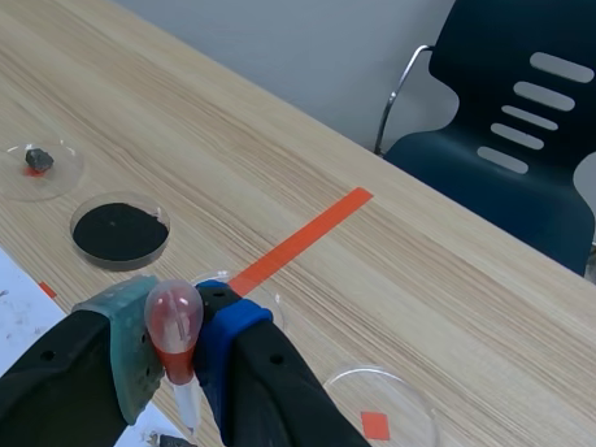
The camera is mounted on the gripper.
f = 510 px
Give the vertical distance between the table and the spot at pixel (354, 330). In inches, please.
0.0
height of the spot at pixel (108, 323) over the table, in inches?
10.4
